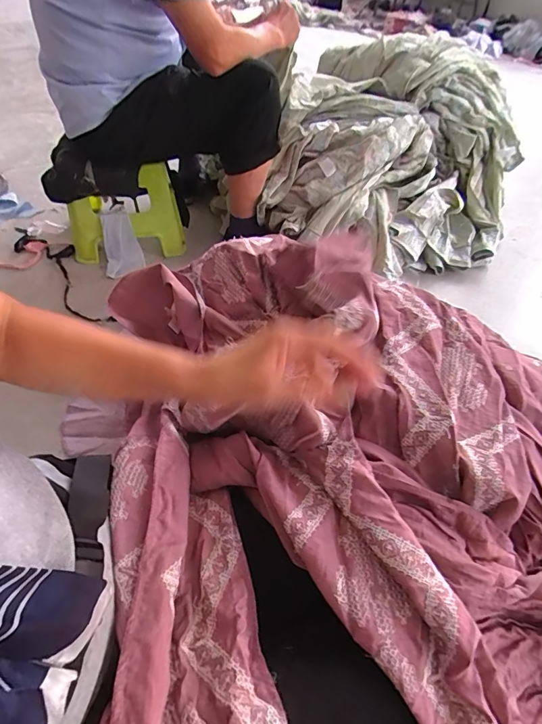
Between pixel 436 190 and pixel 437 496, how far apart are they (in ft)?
3.36

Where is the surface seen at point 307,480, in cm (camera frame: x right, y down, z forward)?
(3.6, 11.6, 41.0)

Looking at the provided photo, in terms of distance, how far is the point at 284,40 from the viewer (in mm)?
977

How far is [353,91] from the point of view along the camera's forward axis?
3.666ft

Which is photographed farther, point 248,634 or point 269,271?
point 269,271

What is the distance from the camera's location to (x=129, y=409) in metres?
0.85

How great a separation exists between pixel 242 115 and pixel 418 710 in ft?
3.37

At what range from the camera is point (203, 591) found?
14.75 inches

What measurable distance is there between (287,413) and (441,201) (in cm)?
98.8

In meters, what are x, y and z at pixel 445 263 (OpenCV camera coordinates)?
(0.509, -0.286, 1.225)

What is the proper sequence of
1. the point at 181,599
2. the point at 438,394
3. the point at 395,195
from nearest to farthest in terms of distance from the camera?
1. the point at 181,599
2. the point at 438,394
3. the point at 395,195

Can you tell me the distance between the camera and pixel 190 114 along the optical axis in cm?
97.9

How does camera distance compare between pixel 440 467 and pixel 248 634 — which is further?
pixel 440 467

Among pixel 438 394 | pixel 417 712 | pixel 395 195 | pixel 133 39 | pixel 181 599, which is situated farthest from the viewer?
pixel 395 195

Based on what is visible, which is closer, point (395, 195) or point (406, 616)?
point (406, 616)

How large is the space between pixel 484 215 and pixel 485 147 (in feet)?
0.66

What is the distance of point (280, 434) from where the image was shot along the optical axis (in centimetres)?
43.9

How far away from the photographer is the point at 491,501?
39.8 cm

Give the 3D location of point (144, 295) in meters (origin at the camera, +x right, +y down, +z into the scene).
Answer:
(-0.175, -0.092, 0.583)

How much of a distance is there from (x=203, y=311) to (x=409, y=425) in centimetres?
28.5

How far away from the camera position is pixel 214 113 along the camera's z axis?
954 mm

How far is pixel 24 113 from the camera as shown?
6.067 feet

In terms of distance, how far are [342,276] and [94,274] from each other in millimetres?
900
